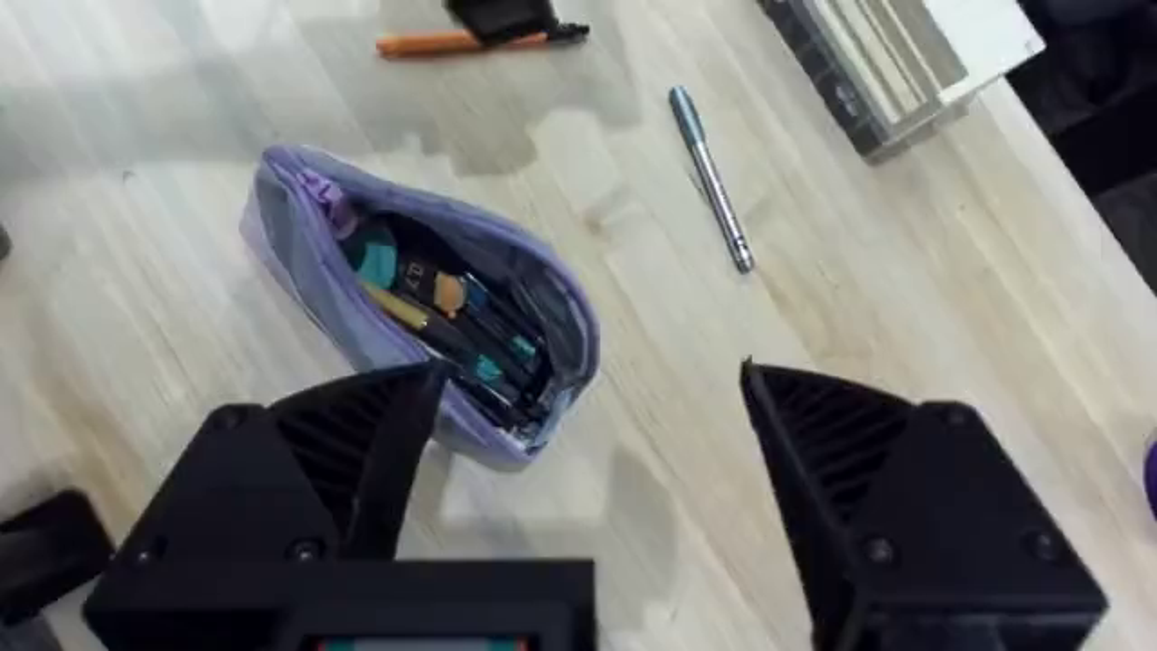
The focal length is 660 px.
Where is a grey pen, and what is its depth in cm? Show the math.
Position in the image: (711, 178)
Endpoints: (675, 87), (749, 270)
Span in pixels = sqrt((749 - 675)^2 + (270 - 87)^2) = 197 px
Physical span ≈ 14.3 cm
Depth = focal length * physical span / span in pixels = 660 * 14.3 / 197 = 47.9 cm
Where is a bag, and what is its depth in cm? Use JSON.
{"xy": [434, 310], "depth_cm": 37.8}
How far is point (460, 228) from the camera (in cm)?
34.7
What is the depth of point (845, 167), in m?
0.511
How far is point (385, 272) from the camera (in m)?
0.375
